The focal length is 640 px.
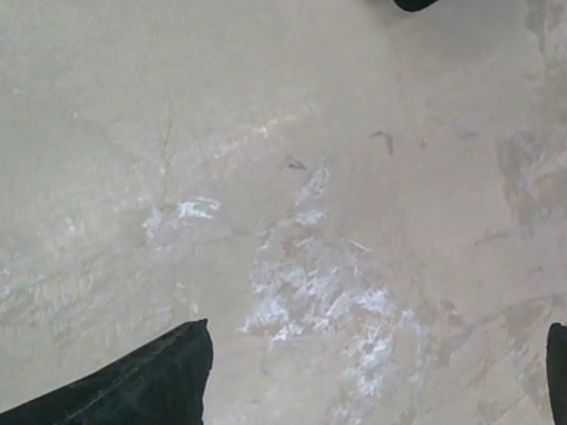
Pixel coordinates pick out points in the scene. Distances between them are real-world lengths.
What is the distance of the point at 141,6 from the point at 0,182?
123 millimetres

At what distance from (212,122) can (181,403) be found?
27.9 centimetres

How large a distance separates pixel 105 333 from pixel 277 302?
0.10m

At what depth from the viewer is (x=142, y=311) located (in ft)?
1.23

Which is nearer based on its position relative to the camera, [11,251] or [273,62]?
[11,251]

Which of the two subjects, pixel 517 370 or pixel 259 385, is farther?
pixel 517 370

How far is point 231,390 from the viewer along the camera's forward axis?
15.34 inches

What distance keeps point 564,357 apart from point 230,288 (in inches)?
11.26

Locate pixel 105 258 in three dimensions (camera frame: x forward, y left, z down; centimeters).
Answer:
(37.1, 9.4, 2.5)

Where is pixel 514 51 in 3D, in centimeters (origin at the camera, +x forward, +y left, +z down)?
(48.6, -18.3, -12.9)

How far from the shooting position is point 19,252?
35.7 centimetres

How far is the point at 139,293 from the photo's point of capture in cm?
37.5

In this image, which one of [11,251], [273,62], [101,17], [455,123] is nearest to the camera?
[11,251]

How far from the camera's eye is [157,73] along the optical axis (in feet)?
1.27

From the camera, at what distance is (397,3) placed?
0.42 meters

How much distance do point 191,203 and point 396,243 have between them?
140mm

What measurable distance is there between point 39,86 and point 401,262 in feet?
0.79

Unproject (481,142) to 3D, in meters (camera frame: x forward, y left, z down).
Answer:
(0.468, -0.151, -0.053)

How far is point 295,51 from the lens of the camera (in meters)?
0.42

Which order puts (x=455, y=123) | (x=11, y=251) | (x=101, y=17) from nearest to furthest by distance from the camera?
(x=11, y=251), (x=101, y=17), (x=455, y=123)

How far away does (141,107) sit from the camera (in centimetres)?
38.3

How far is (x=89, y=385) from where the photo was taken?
11.0 cm

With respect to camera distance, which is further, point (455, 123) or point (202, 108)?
point (455, 123)
